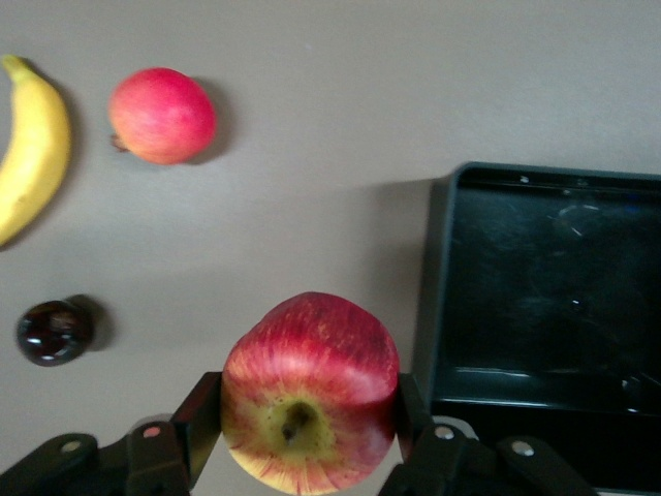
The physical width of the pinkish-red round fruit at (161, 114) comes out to 0.08 meters.
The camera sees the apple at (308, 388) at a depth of 0.13 meters.
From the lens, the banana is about 0.34 meters away.
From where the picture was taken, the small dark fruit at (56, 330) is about 0.35 meters away.
